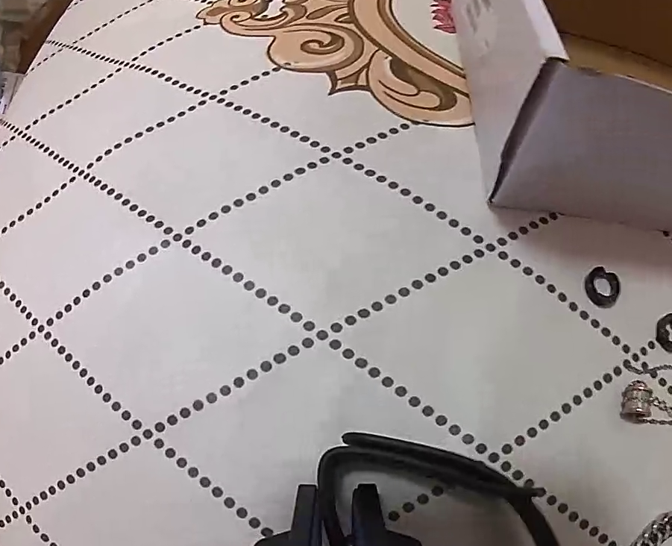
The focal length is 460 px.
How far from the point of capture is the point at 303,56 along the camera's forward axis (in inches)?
7.36

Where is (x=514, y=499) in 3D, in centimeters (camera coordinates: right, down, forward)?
(5.3, 6.3, 11.4)

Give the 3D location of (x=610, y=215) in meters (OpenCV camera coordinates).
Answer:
(0.100, -0.027, 0.147)

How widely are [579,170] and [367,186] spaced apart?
71 millimetres

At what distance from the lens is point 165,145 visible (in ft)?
0.561

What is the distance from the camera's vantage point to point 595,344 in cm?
13.2

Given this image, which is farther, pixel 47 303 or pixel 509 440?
pixel 47 303

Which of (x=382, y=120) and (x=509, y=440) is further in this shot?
(x=382, y=120)

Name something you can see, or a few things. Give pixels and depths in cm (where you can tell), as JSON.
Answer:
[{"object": "black band", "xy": [441, 459]}, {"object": "open white cardboard box", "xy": [664, 168], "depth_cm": 11.5}]

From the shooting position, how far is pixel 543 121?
109 millimetres

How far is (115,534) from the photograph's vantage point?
0.115m

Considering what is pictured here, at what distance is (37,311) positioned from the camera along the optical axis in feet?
0.482

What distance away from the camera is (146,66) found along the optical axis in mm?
194

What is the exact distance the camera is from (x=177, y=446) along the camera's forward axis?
4.96 inches

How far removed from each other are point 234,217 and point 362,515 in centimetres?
10.5

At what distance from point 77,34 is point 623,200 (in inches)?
11.36

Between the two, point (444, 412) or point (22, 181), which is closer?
point (444, 412)

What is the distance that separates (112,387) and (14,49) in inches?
15.47
